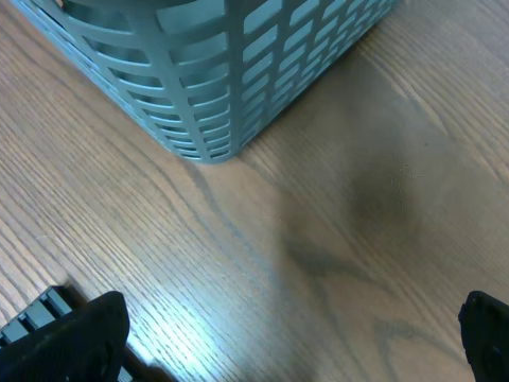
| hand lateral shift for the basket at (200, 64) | left: 4.1 cm |
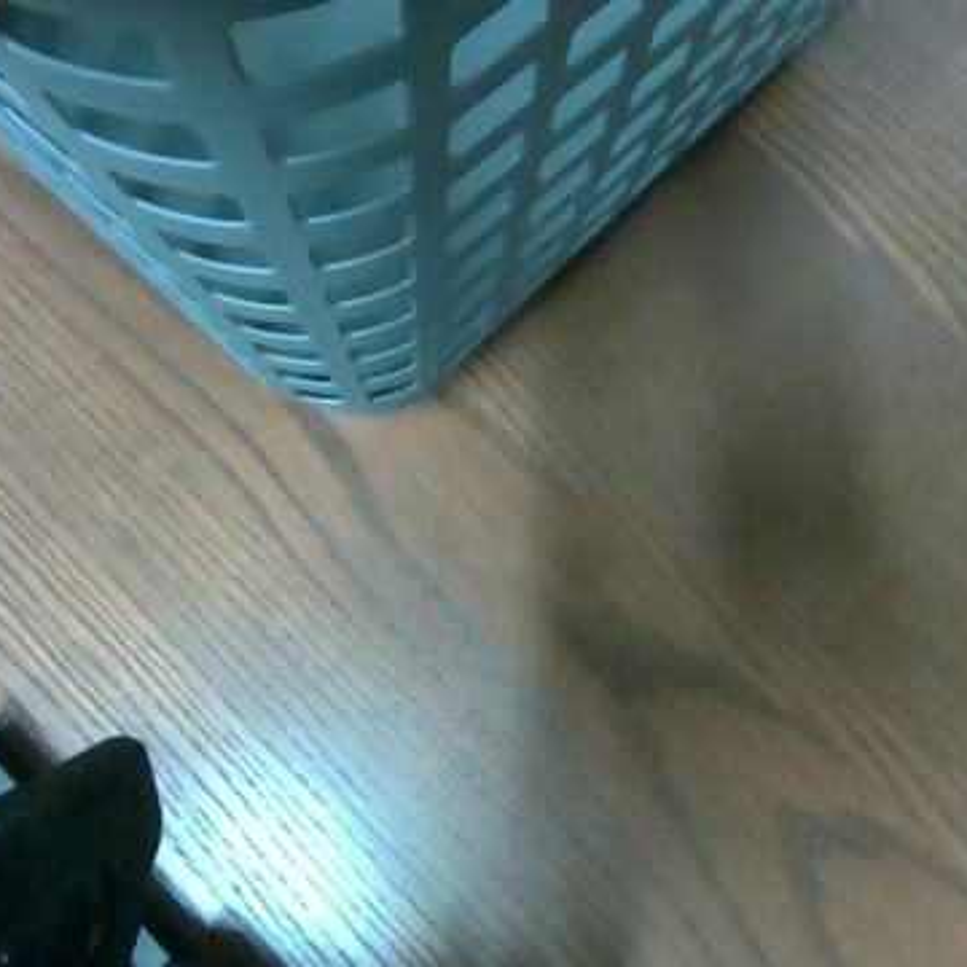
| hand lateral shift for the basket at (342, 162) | left: 4.1 cm |
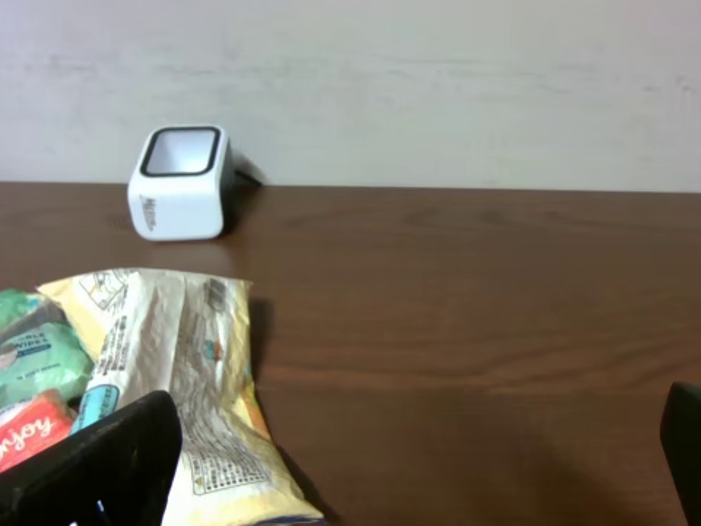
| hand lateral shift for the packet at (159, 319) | left: 14.2 cm |
